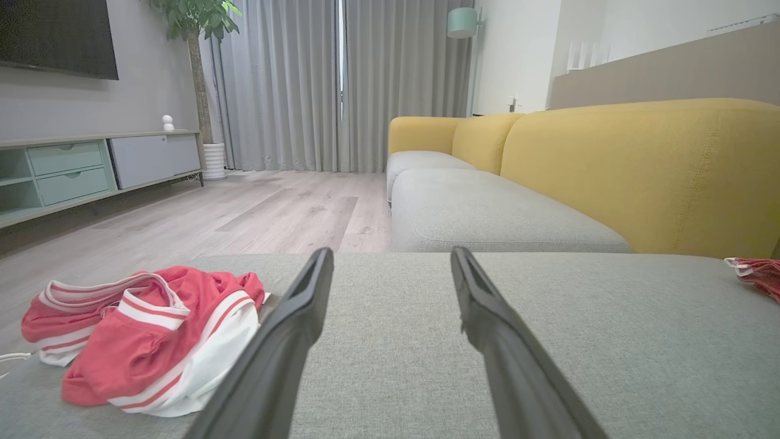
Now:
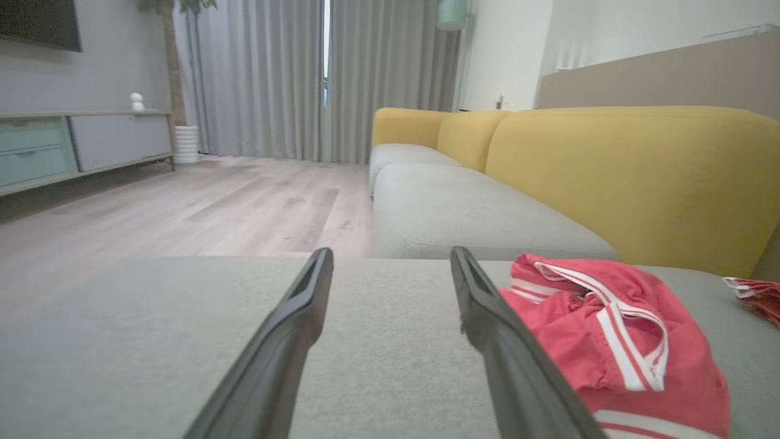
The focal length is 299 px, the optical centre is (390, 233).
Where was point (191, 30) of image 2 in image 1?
[214, 54]
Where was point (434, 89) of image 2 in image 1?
[447, 96]
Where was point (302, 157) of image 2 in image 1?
[322, 169]
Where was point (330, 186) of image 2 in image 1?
[349, 195]
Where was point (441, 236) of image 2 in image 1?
[456, 233]
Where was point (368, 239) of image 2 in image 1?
[387, 243]
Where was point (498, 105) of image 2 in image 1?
[511, 108]
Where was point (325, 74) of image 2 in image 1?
[341, 88]
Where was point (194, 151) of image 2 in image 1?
[220, 167]
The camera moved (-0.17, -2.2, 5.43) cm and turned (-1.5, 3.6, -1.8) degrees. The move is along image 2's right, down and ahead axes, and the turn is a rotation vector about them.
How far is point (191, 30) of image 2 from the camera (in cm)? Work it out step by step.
In image 1: (214, 54)
Lens distortion: too large to triangulate
Depth ≈ 299.8 cm
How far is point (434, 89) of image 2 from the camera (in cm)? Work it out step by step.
In image 1: (447, 96)
Lens distortion: small
Corrected for the turn = (447, 96) rotated by (1.5, -3.6, 1.8) degrees = (433, 89)
Shift in x = 433 - 434 = -1 px, too small to triangulate
Depth ≈ 340.1 cm
